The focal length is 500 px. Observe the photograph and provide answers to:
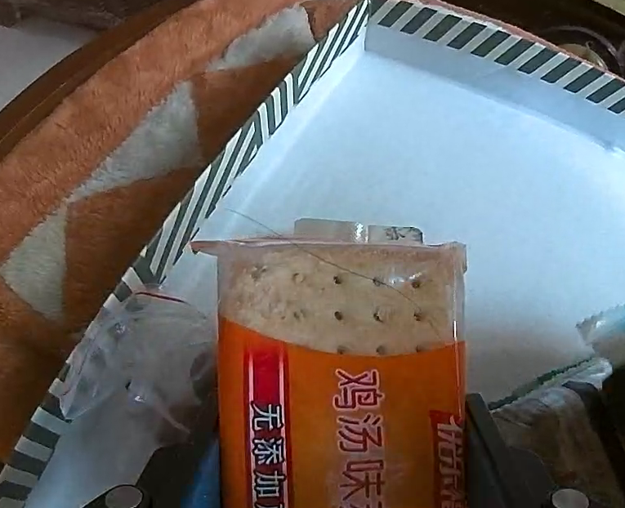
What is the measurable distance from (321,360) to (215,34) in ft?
0.78

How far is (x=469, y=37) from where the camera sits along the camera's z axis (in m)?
0.23

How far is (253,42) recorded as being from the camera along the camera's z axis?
0.898 feet

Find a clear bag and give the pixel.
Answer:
(139,358)

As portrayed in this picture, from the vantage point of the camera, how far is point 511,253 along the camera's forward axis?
19.0 cm

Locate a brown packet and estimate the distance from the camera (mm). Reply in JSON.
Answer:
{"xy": [580, 431], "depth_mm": 130}

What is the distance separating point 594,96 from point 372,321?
0.619ft

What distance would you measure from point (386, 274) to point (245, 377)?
0.124ft

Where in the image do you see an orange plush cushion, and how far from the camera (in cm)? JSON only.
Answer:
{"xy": [41, 209], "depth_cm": 20.8}

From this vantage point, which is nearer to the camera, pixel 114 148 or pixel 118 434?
pixel 118 434

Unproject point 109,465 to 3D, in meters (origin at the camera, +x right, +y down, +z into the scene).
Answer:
(-0.063, 0.063, 0.135)

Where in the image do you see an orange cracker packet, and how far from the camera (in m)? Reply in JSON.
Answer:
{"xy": [343, 472], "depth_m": 0.095}

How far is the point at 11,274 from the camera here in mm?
189

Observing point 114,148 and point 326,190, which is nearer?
point 326,190

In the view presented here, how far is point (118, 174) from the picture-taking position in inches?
8.77

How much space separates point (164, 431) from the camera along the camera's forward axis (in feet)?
0.42

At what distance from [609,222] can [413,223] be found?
9.3 centimetres

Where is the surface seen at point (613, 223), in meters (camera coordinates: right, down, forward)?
(0.135, -0.016, 0.198)

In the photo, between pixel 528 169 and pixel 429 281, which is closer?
pixel 429 281

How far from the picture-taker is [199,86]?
0.830ft

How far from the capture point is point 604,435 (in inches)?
5.05
